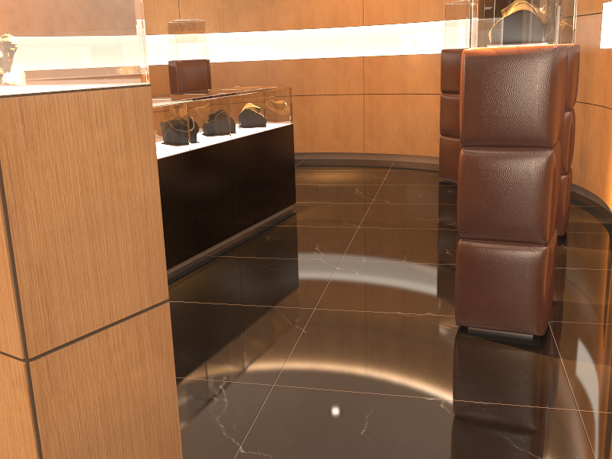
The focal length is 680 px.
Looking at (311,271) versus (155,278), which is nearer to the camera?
(155,278)

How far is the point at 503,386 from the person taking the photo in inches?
123

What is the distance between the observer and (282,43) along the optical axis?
9626mm

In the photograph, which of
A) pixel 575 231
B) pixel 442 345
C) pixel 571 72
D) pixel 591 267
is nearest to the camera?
pixel 442 345

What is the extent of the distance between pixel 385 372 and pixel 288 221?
10.4 feet

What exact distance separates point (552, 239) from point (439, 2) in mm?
5862

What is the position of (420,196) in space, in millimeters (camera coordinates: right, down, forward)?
(1210, -352, 7223)

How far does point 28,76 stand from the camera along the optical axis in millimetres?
1256

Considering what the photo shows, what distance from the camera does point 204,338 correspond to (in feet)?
12.3

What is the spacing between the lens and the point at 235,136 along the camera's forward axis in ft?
18.3

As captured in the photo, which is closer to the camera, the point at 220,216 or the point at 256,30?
the point at 220,216

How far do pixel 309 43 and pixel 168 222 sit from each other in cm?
557

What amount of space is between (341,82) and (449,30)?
7.45 feet

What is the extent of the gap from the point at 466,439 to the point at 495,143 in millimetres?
1478

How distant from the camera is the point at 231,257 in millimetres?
5236

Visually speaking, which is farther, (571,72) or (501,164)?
(571,72)

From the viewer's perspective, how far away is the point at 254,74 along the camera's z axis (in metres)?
9.73

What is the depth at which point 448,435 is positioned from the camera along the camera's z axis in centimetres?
273

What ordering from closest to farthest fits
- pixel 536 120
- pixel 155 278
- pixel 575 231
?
1. pixel 155 278
2. pixel 536 120
3. pixel 575 231

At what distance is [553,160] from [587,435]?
4.29ft

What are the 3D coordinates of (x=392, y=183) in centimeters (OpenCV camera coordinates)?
(101, -54, 798)

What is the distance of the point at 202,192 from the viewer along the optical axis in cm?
515

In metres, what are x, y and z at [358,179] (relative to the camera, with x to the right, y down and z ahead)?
(0.64, -0.61, 8.30)
